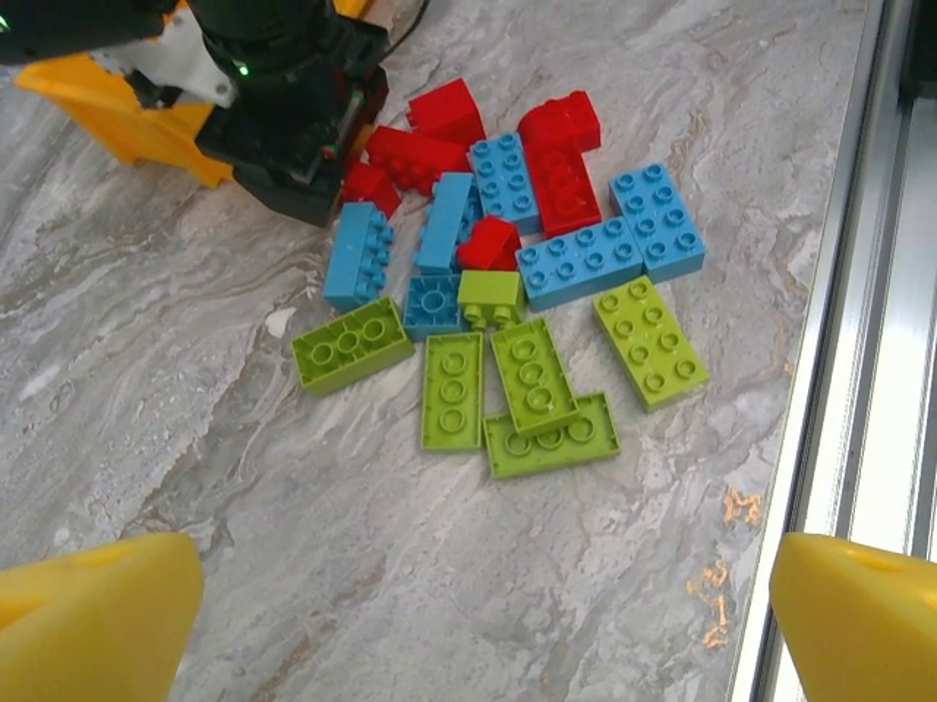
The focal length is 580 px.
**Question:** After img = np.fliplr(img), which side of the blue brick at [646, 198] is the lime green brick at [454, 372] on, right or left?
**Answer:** right

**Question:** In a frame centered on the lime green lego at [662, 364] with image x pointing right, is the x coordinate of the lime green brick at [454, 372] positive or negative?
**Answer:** negative

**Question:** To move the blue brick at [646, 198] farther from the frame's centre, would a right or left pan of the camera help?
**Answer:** left

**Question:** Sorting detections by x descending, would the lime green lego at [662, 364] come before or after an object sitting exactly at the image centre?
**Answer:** before

